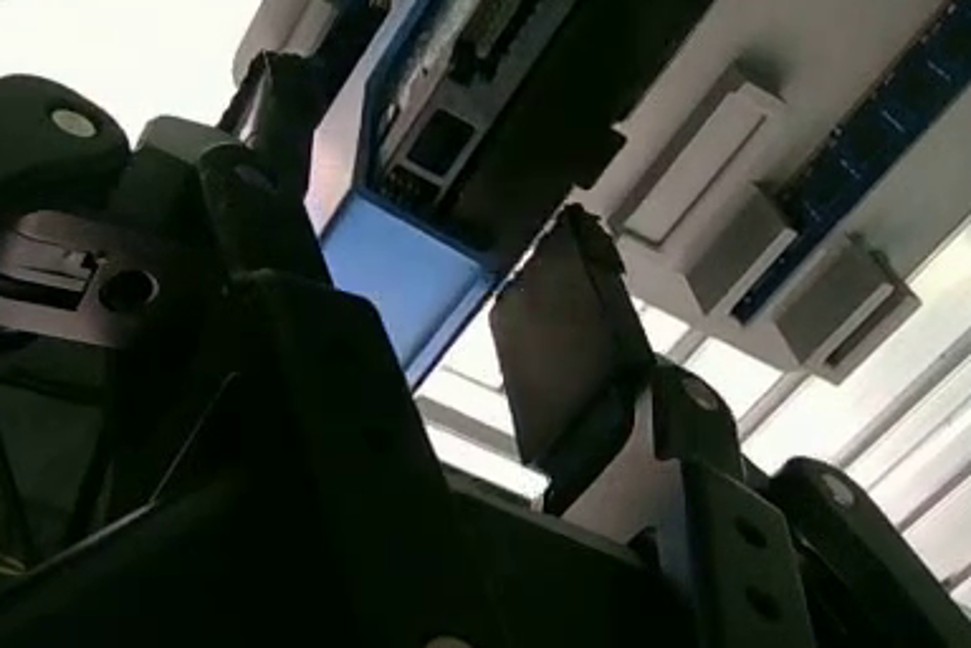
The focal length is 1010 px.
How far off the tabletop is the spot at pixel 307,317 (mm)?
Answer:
195
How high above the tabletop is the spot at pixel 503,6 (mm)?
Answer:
154
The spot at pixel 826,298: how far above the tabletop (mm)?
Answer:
18
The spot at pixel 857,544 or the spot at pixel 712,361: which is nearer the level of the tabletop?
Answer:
spot at pixel 712,361
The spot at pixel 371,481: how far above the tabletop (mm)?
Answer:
213
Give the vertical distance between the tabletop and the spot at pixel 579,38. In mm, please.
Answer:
156
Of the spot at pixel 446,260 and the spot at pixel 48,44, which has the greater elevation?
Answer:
spot at pixel 446,260
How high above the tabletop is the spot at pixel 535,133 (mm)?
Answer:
156
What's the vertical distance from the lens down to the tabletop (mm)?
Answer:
269
